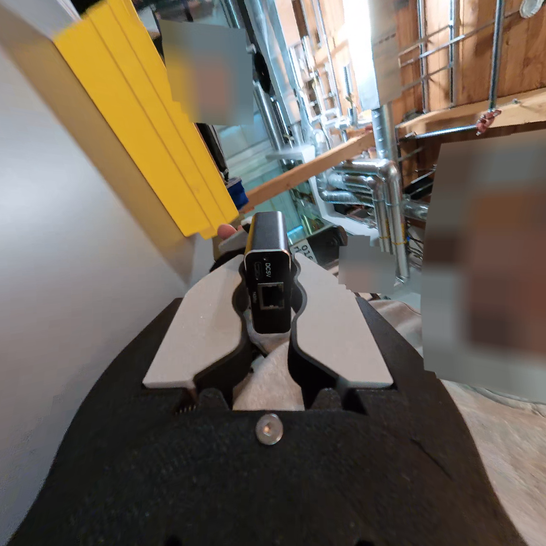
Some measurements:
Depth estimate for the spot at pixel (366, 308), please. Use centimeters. 8.8 centimeters
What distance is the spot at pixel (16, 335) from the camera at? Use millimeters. 87 millimeters
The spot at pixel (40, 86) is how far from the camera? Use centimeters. 19.1 centimeters
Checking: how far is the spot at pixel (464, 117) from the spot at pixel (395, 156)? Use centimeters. 65.9 centimeters
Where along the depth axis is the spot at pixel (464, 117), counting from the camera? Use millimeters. 2079 millimeters
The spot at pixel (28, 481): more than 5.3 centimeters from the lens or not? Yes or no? yes
